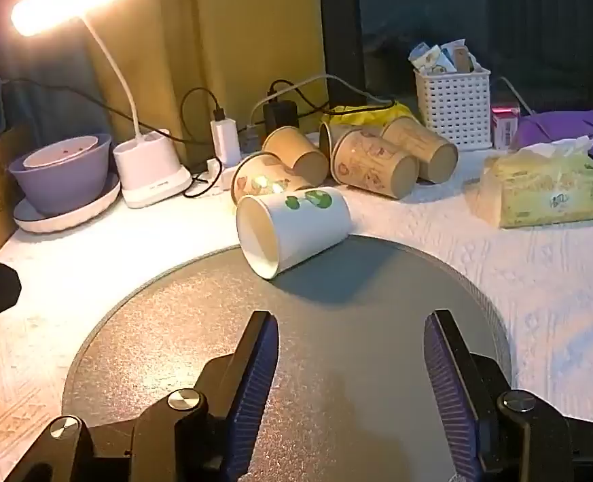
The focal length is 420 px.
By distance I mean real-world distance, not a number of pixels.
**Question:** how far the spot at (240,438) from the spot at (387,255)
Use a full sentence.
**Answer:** The segment joining the spot at (240,438) and the spot at (387,255) has a length of 29.4 cm.

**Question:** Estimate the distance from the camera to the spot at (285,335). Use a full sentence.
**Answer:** By my estimate, the spot at (285,335) is 29.2 cm from the camera.

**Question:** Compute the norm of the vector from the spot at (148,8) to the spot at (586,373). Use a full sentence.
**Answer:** The distance of the spot at (148,8) from the spot at (586,373) is about 61.3 cm.

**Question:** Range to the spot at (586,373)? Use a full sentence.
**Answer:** The spot at (586,373) has a depth from the camera of 20.4 cm.

